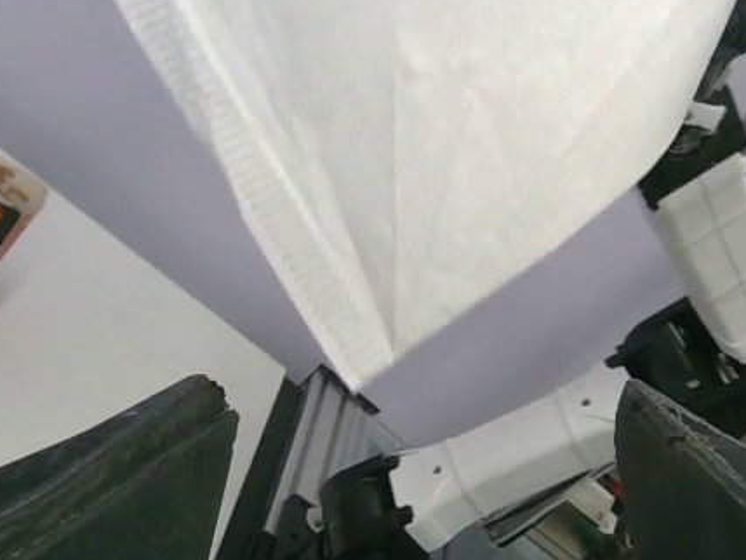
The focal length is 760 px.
Operator: How far off is the coffee filter at <444, 89> from the hand's fingertips? (Unit: centimetres) Leave out the unit.
Robot: 6.3
